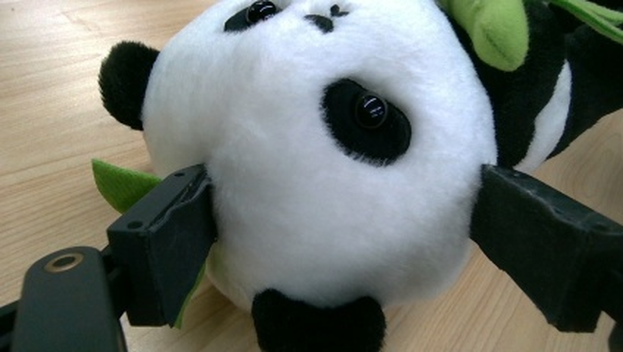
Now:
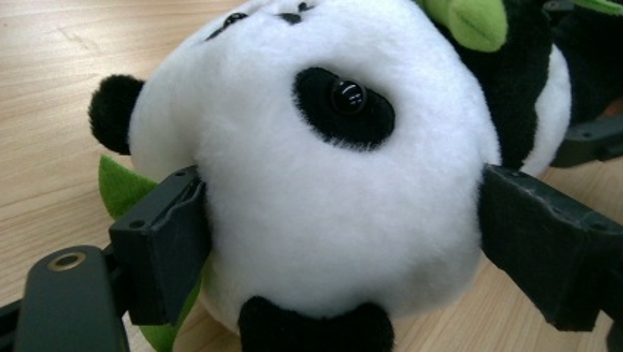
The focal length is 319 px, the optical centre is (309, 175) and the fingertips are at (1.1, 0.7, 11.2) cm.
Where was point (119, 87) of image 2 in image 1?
[131, 57]
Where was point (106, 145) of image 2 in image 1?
[117, 118]
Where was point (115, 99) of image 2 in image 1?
[127, 71]
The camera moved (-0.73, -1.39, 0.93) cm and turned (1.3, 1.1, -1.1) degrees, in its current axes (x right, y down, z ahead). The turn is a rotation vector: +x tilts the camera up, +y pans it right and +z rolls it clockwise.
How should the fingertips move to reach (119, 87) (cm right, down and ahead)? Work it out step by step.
Match in image 1: (131, 57)
Lens distortion: small
Without the rotation = (131, 57) rotated by (-1.3, -1.1, 1.1) degrees = (127, 60)
Shift in y = 60 - 87 = -27 px
Pixels from centre = 60 - 175 = -115 px
Depth = (focal length * move down - pixels from centre * move ahead) / shift = (319 * (-1.39) - (-115) * 0.93) / (-27) = (-443.41 - (-106.95)) / (-27) = -336.46 / (-27) = 12.5 cm
Right of the camera = (x - centre x) * depth / focal length = (119 - 309) * 12.5 / 319 = -7.4 cm
Down from the camera = (y - centre y) * depth / focal length = (87 - 175) * 12.5 / 319 = -3.4 cm
From the fingertips = (right, down, depth) - fingertips = (-7.4, -3.4, 12.5) - (1.1, 0.7, 11.2) = (-8.5, -4.1, 1.3) cm
Between the fingers? no
